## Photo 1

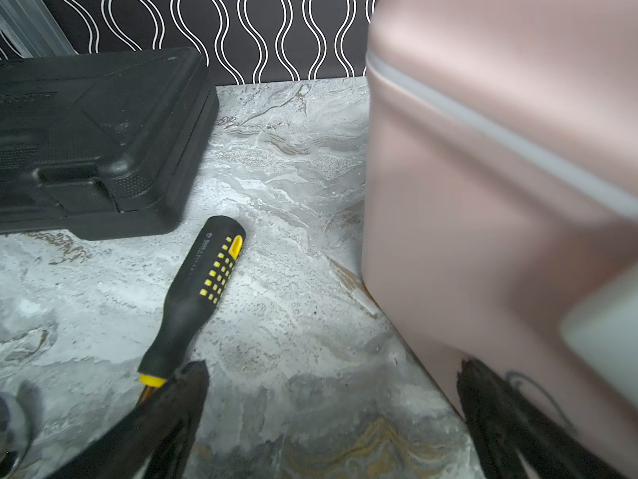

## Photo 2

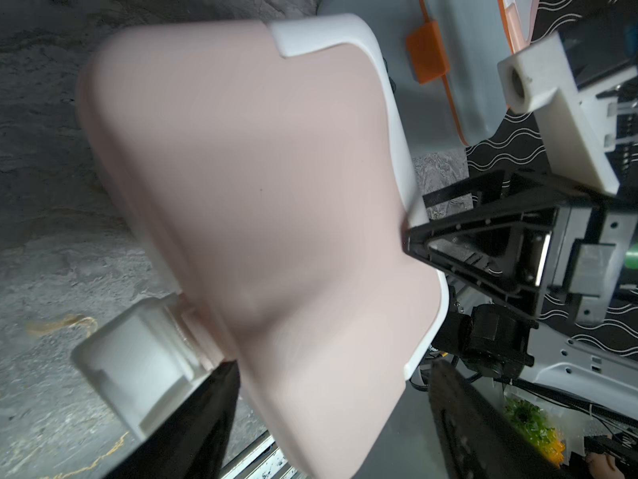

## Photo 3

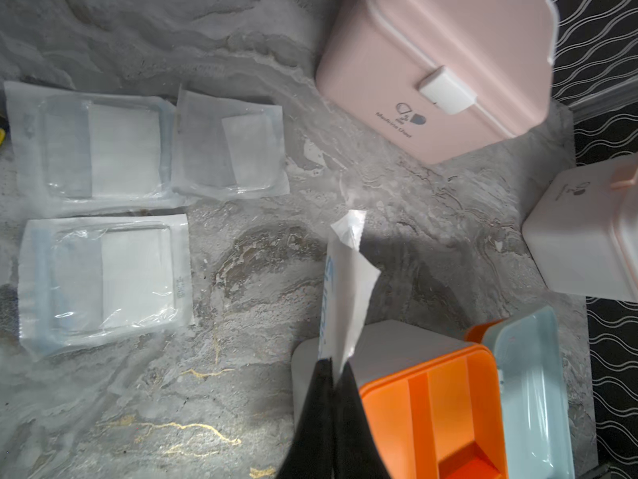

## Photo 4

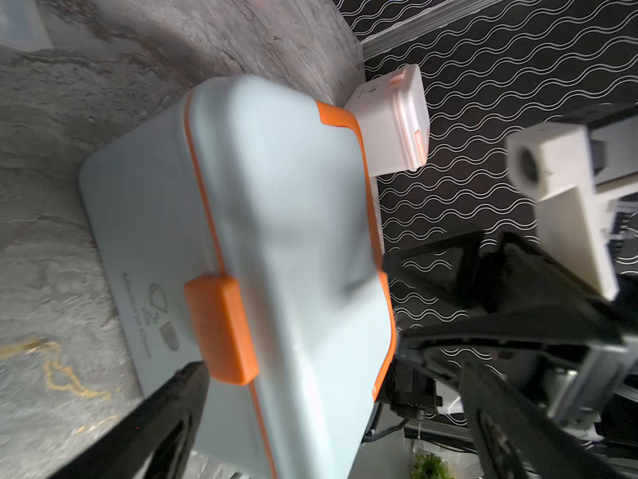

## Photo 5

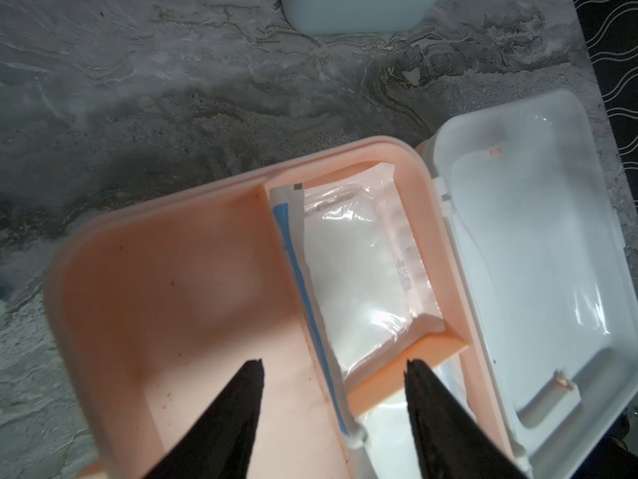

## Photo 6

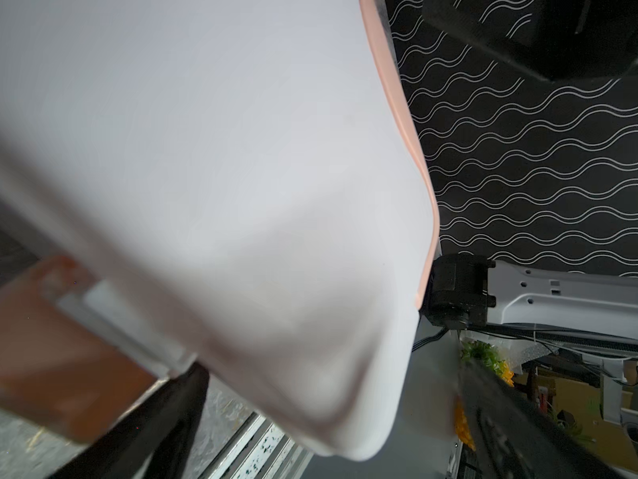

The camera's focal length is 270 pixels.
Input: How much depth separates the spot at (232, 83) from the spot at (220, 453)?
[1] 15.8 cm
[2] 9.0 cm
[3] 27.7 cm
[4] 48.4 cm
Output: [1] 15.8 cm
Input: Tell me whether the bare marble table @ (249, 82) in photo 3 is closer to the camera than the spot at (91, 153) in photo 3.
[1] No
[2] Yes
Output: [1] No
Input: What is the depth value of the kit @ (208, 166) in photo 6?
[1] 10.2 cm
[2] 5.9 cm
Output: [2] 5.9 cm
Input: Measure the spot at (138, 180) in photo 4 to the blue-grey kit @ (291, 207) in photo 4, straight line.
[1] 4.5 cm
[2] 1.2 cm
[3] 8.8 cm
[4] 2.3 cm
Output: [3] 8.8 cm
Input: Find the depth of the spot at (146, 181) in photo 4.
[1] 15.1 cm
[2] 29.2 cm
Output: [1] 15.1 cm
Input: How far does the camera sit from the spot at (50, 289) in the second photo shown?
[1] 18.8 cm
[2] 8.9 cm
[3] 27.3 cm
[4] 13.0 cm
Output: [1] 18.8 cm
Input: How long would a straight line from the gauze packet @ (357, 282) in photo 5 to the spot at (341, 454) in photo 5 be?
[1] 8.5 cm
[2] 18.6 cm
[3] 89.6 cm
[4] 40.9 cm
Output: [1] 8.5 cm
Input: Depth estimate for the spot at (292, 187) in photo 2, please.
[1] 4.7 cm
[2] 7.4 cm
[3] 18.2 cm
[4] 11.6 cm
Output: [4] 11.6 cm
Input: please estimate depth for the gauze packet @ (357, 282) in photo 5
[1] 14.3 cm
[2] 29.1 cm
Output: [1] 14.3 cm
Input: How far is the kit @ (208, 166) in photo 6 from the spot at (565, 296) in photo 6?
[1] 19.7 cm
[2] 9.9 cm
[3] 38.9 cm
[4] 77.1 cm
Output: [3] 38.9 cm
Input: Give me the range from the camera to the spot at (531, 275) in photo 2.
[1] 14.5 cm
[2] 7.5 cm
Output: [1] 14.5 cm
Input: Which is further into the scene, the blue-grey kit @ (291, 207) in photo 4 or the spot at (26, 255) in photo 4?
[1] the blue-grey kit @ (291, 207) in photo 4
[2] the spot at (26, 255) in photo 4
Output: [2] the spot at (26, 255) in photo 4
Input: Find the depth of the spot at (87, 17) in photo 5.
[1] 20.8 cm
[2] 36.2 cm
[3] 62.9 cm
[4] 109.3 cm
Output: [1] 20.8 cm
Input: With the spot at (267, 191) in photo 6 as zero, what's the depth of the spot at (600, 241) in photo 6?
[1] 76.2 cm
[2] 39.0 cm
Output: [2] 39.0 cm
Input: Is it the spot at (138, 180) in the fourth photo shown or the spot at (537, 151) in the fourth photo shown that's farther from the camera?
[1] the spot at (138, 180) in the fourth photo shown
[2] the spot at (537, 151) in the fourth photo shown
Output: [1] the spot at (138, 180) in the fourth photo shown
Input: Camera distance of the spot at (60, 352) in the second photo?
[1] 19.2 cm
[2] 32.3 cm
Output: [1] 19.2 cm
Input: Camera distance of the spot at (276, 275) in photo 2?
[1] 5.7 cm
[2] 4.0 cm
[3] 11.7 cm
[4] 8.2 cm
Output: [3] 11.7 cm
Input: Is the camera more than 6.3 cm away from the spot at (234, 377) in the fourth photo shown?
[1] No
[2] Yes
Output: [2] Yes
